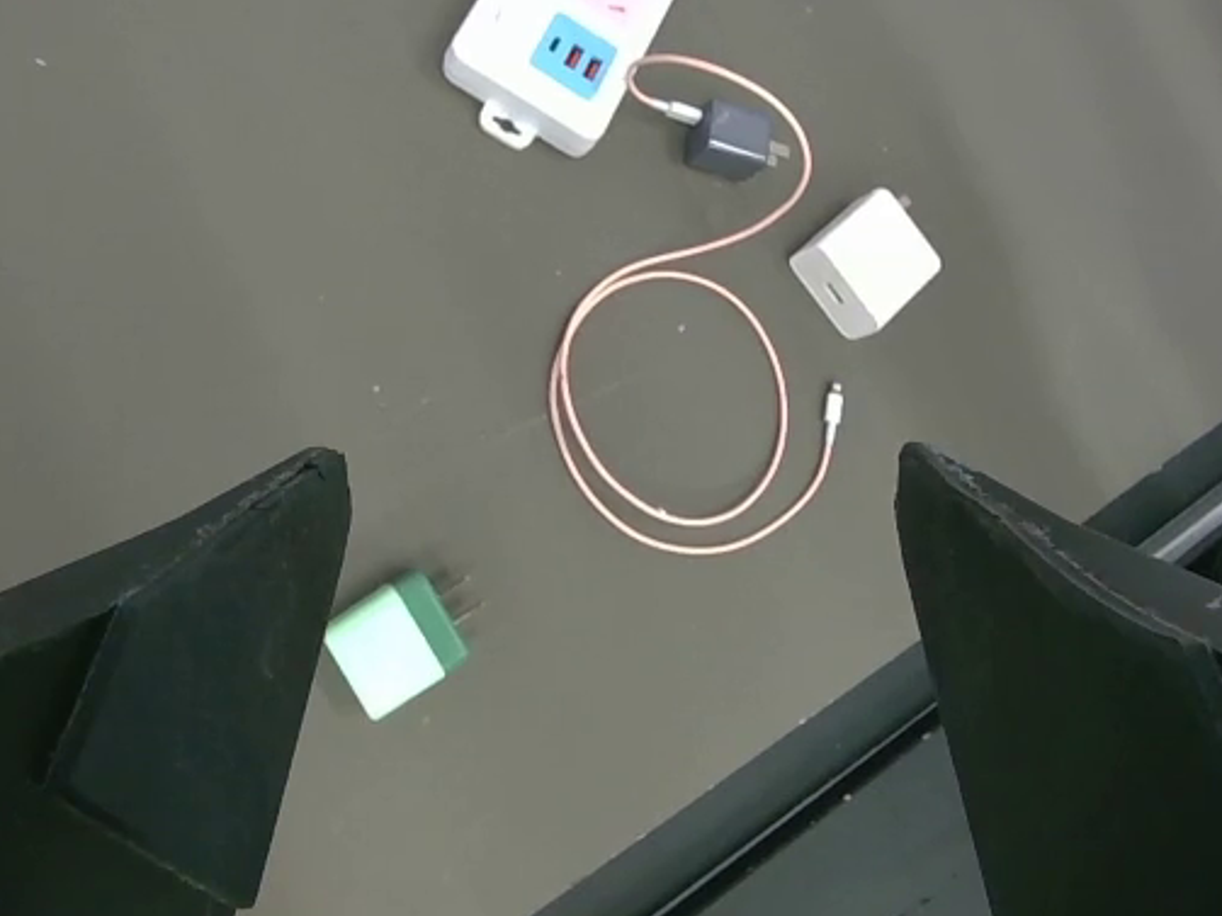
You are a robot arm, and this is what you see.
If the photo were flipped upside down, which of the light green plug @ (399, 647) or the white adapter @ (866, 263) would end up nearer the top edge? the light green plug
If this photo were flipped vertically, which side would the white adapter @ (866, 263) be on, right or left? right
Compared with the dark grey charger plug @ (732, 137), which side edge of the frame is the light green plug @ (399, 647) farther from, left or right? right
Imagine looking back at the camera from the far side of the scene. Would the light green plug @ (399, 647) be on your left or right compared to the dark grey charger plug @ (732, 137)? right
